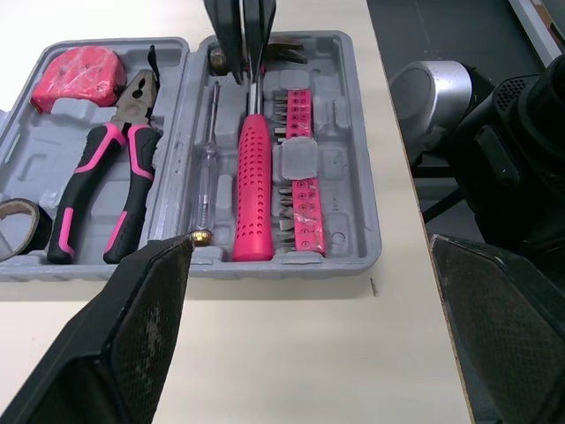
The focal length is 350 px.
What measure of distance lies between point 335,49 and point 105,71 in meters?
0.174

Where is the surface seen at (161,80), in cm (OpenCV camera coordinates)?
(-9.0, -9.7, 25.3)

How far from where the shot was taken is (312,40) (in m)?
0.267

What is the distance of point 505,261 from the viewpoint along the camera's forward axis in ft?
0.239

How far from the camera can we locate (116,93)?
10.11 inches

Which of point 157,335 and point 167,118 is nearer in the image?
point 157,335

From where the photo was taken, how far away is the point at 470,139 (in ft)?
0.958

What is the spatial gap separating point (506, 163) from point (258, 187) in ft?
0.612

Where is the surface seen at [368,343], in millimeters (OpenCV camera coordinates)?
(43, 66, 176)

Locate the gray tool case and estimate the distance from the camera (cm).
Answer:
[349, 213], 20.7 cm

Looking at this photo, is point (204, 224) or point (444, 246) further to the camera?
point (204, 224)

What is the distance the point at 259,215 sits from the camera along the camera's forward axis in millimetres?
193

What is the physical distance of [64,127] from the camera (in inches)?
9.68

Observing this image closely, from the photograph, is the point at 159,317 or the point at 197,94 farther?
the point at 197,94

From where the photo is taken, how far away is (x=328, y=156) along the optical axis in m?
0.230

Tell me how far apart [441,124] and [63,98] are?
0.323 metres

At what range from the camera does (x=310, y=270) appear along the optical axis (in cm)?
17.5

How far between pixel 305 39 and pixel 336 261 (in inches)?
7.22
